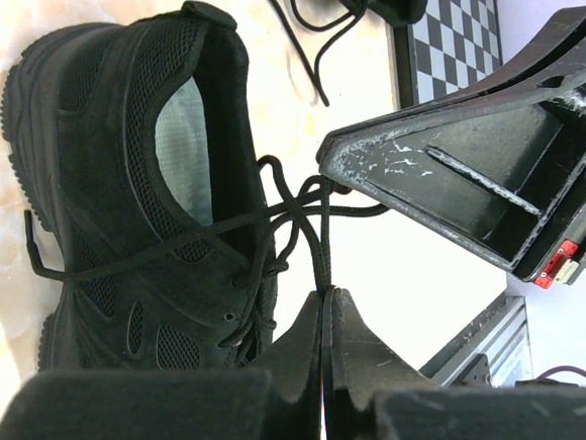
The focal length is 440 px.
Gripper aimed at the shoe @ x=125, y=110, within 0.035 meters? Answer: No.
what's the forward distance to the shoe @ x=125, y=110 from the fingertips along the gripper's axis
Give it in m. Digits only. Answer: 0.062
